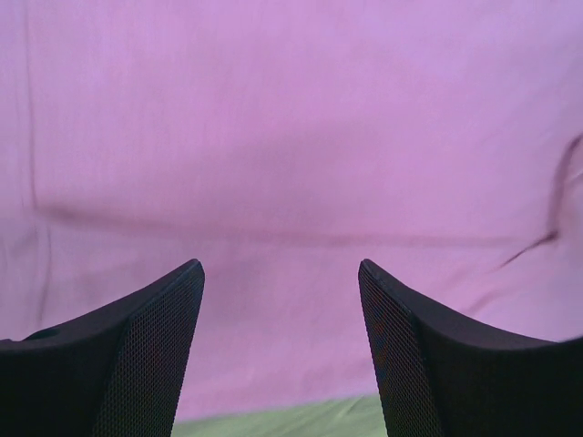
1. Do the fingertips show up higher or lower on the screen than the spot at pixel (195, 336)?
higher
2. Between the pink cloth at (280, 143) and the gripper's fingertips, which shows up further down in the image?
the gripper's fingertips
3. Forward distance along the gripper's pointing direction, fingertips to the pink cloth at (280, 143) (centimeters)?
11.4
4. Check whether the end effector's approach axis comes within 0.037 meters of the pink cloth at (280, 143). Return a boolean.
true
